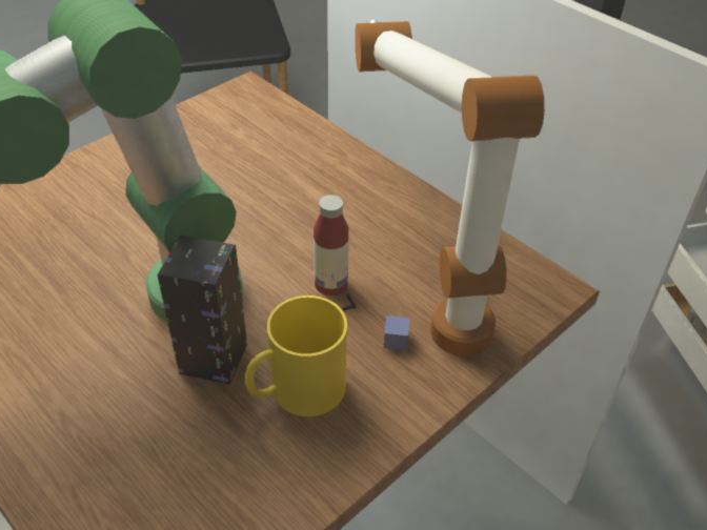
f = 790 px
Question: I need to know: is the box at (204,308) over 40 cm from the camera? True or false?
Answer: True

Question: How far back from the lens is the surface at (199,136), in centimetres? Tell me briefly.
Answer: About 134.5 cm from the camera.

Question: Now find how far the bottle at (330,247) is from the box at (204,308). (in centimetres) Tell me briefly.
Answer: Straight line: 20.7 cm.

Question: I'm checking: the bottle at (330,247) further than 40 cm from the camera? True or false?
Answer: True

